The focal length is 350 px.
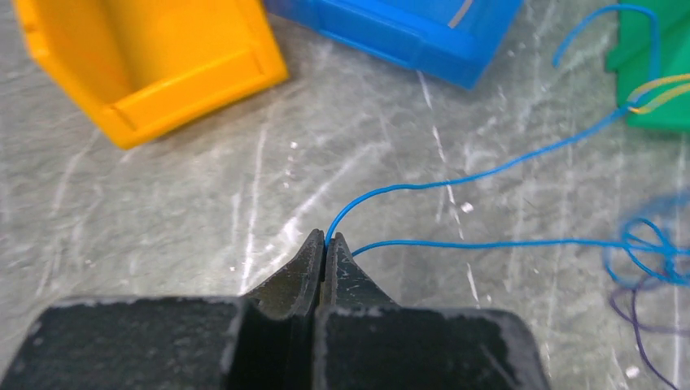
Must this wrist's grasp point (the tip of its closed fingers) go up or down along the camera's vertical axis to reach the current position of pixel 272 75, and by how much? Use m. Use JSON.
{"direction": "up", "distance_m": 0.096}

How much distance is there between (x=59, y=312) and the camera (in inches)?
1.32

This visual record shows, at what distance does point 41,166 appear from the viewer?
253 mm

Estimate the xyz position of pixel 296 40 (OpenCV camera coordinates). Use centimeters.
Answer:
(-3.6, -11.9, 26.5)

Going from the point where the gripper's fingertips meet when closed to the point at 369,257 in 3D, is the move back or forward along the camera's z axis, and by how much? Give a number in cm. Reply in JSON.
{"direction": "forward", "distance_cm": 8.6}

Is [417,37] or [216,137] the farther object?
[216,137]

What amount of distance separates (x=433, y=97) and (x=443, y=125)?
0.022 m

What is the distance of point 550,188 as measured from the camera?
240 millimetres

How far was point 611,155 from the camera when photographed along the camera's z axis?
0.795ft

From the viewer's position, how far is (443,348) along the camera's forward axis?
1.24 inches

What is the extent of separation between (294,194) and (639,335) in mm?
241

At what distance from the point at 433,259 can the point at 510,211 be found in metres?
0.063

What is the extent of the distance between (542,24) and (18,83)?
400 millimetres

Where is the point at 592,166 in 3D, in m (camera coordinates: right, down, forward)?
(0.173, -0.022, 0.241)

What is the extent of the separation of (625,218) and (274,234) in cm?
23.8

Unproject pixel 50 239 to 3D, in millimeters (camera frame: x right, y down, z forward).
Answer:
(-206, 30, 244)

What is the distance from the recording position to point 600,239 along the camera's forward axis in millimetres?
233

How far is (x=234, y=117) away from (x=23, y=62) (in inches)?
6.87

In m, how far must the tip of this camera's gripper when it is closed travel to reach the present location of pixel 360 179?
0.102

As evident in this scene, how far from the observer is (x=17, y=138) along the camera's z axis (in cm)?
25.8

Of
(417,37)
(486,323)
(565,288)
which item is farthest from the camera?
(565,288)

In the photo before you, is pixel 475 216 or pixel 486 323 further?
pixel 475 216

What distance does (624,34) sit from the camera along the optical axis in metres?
0.249

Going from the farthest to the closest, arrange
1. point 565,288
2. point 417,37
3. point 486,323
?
point 565,288, point 417,37, point 486,323

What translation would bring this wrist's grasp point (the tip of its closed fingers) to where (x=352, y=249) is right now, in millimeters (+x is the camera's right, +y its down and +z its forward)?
(12, 18, 87)

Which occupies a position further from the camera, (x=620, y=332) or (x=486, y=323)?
(x=620, y=332)

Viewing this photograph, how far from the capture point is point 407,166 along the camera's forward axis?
0.805ft
